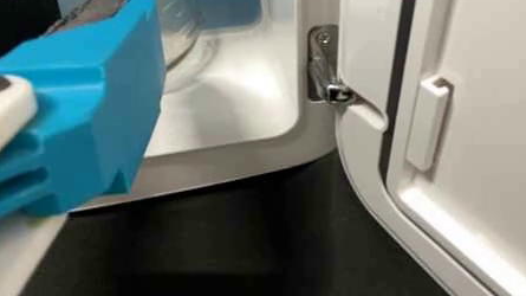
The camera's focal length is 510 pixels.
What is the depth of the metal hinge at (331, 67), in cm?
18.5
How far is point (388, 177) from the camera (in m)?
0.18
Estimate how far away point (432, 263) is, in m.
0.19
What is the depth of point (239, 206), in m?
0.22
